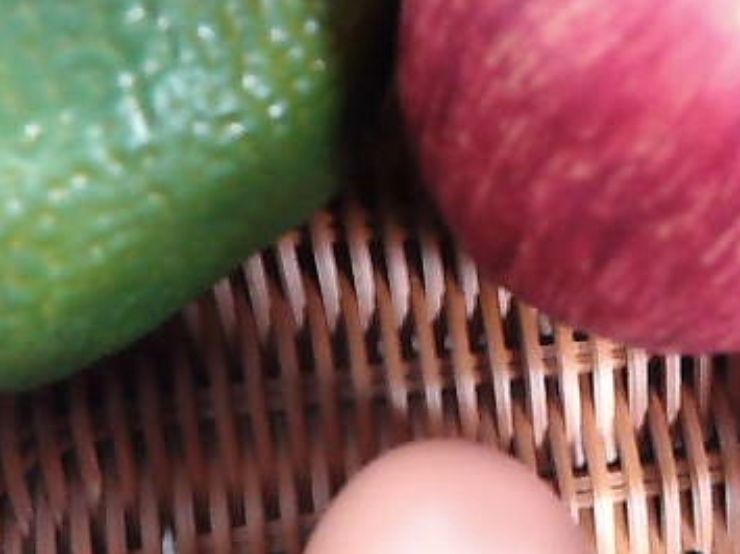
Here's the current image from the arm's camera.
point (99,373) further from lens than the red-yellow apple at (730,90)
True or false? true
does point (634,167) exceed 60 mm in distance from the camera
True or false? true
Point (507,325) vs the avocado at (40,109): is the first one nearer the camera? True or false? false
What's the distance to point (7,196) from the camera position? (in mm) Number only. 94
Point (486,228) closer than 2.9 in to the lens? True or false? false
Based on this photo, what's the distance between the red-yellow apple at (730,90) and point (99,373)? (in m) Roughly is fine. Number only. 0.10
